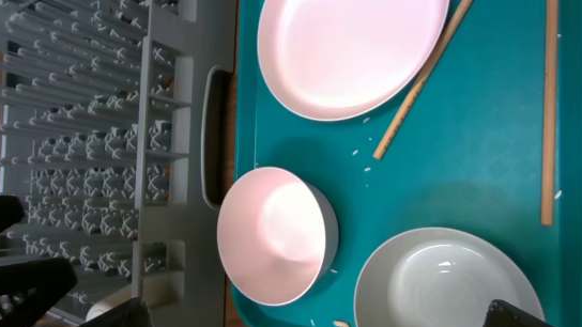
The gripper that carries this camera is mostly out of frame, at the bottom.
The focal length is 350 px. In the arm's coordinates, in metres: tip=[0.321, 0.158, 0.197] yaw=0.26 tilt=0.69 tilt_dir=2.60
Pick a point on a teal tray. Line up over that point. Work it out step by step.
Teal tray: pixel (453, 180)
Going straight down, the gripper lands at: (444, 247)
Offset right in the picture ≈ 0.007 m
Offset up in the picture ≈ 0.052 m
Picture right, in the arm's axes = (cos(yaw), sin(yaw)) = (cos(0.26), sin(0.26)) = (0.966, 0.257)
Picture up, in the arm's axes = (-sin(yaw), cos(yaw)) = (-0.257, 0.966)
Move = offset right × picture right + offset up × picture up = 0.007 × (0.966, 0.257) + 0.052 × (-0.257, 0.966) = (-0.007, 0.052) m
Goal = tip + move = (0.321, 0.158) + (-0.007, 0.052) = (0.314, 0.210) m
Length of the move = √((-0.007)² + 0.052²) = 0.052 m
Already lined up (within 0.02 m)? 0.052 ≥ 0.02, so no
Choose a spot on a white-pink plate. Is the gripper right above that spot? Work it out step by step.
White-pink plate: pixel (343, 48)
Going straight down, the gripper lands at: (444, 247)
Offset right in the picture ≈ -0.088 m
Offset up in the picture ≈ 0.176 m
Picture right, in the arm's axes = (cos(yaw), sin(yaw)) = (cos(0.26), sin(0.26)) = (0.966, 0.257)
Picture up, in the arm's axes = (-sin(yaw), cos(yaw)) = (-0.257, 0.966)
Move = offset right × picture right + offset up × picture up = -0.088 × (0.966, 0.257) + 0.176 × (-0.257, 0.966) = (-0.130, 0.147) m
Goal = tip + move = (0.321, 0.158) + (-0.130, 0.147) = (0.191, 0.305) m
Length of the move = √((-0.130)² + 0.147²) = 0.196 m
Lined up (within 0.02 m)? 0.196 ≥ 0.02, so no
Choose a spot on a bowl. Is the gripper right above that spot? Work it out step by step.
Bowl: pixel (277, 226)
Going straight down, the gripper lands at: (444, 247)
Offset right in the picture ≈ -0.161 m
Offset up in the picture ≈ 0.011 m
Picture right, in the arm's axes = (cos(yaw), sin(yaw)) = (cos(0.26), sin(0.26)) = (0.966, 0.257)
Picture up, in the arm's axes = (-sin(yaw), cos(yaw)) = (-0.257, 0.966)
Move = offset right × picture right + offset up × picture up = -0.161 × (0.966, 0.257) + 0.011 × (-0.257, 0.966) = (-0.158, -0.031) m
Goal = tip + move = (0.321, 0.158) + (-0.158, -0.031) = (0.163, 0.127) m
Length of the move = √((-0.158)² + (-0.031)²) = 0.161 m
Lined up (within 0.02 m)? 0.161 ≥ 0.02, so no
